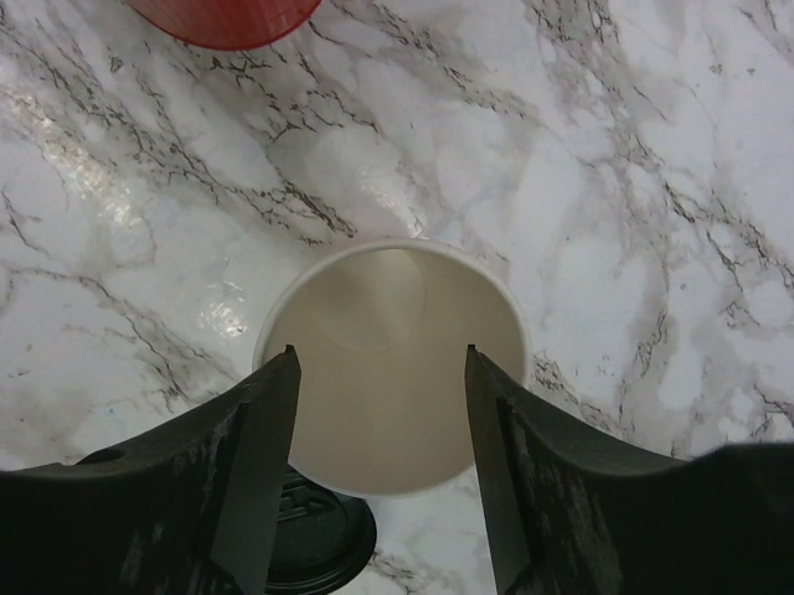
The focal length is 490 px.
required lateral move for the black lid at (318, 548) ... Left
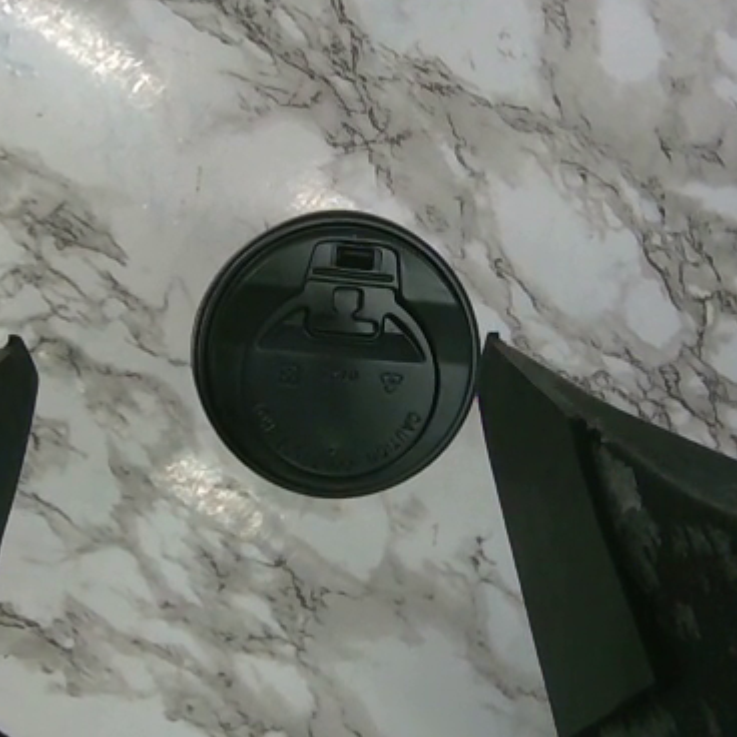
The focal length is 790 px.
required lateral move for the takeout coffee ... Right
